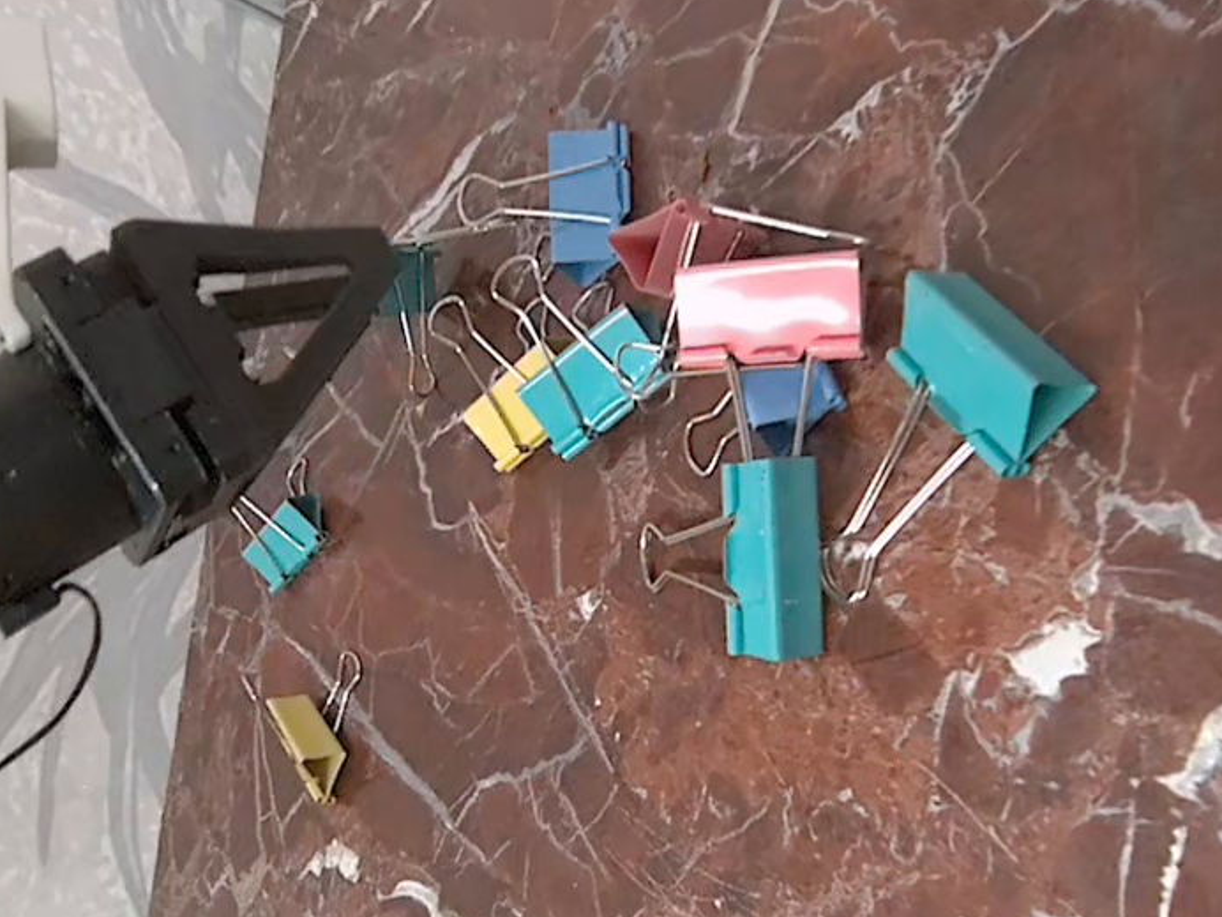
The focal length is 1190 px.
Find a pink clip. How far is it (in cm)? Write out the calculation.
Location: (765, 313)
Endpoints: (677, 318), (860, 304)
Size in pixels = sqrt((860 - 677)^2 + (318 - 304)^2) = 184 px
Physical size ≈ 5.0 cm
Depth = focal length * physical size / size in pixels = 1190 * 5.0 / 184 = 32.3 cm
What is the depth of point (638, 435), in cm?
40.7
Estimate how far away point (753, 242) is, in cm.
36.7
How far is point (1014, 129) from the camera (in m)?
0.306
